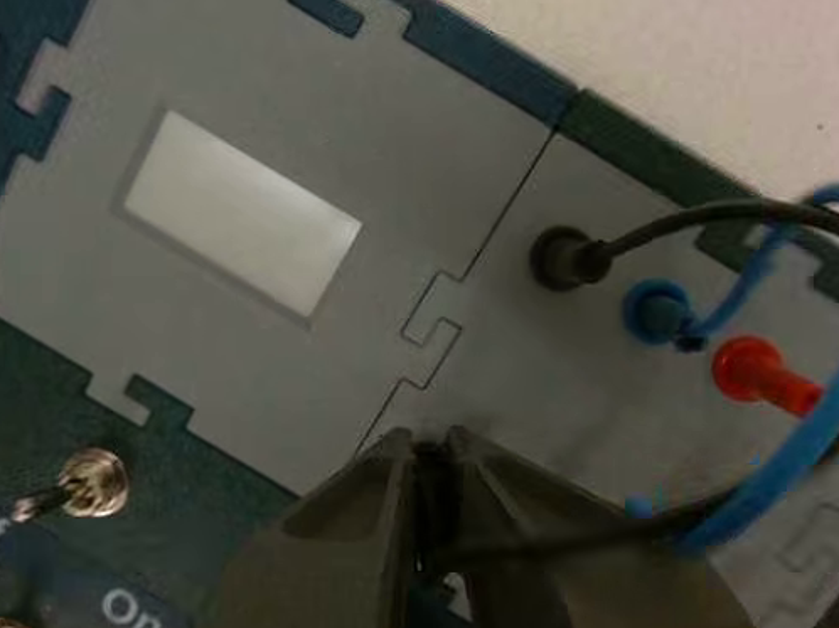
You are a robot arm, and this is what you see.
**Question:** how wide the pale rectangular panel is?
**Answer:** 0.025 m.

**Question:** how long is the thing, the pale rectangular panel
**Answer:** 0.049 m.

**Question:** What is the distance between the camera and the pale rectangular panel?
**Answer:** 0.158 m.

